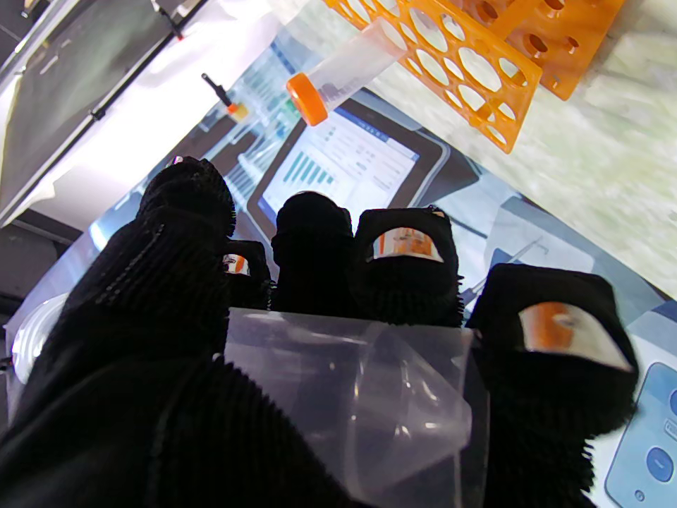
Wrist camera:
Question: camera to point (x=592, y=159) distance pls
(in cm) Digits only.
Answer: 30.2

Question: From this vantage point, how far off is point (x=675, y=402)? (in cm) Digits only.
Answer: 46.3

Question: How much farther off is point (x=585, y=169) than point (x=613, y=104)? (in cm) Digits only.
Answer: 8.8

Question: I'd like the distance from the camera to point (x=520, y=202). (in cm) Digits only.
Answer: 63.1

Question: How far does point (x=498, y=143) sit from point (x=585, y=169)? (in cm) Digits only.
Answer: 11.3

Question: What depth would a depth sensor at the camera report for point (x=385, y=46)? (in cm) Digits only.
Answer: 25.5

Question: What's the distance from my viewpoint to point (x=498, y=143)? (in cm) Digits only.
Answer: 25.7

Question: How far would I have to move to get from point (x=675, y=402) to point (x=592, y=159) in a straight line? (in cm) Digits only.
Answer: 34.7

